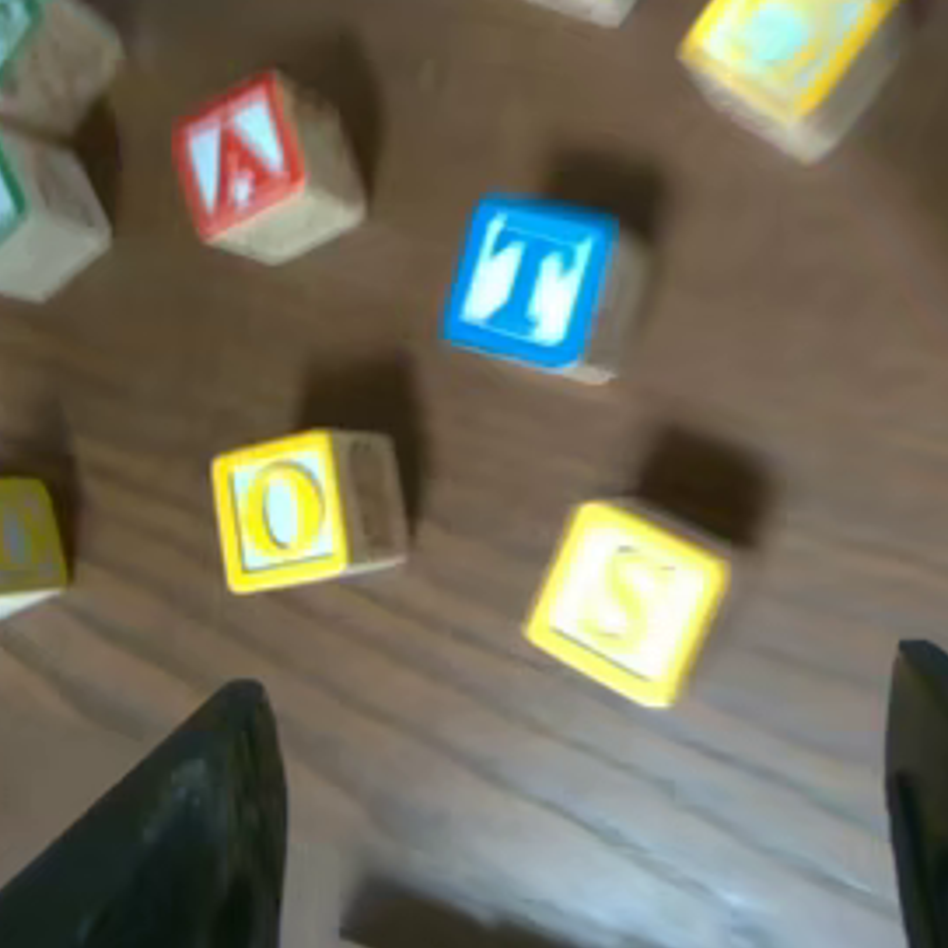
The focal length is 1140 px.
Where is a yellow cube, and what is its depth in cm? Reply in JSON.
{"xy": [638, 578], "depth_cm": 21.4}
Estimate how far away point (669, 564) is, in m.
0.212
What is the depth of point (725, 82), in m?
0.222
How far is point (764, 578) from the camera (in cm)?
23.5
